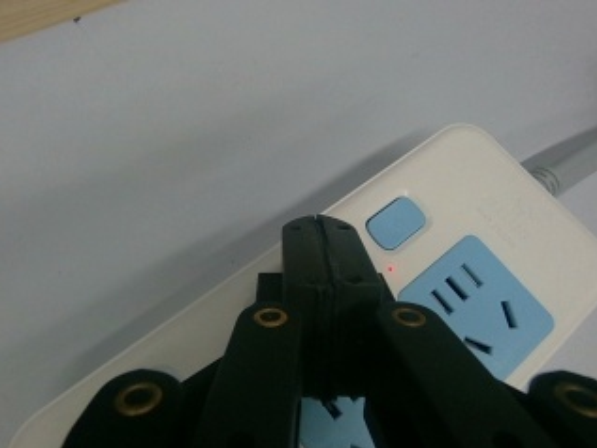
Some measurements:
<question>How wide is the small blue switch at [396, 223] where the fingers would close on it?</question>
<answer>1.1 centimetres</answer>
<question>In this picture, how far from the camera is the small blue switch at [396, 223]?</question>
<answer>12.1 centimetres</answer>
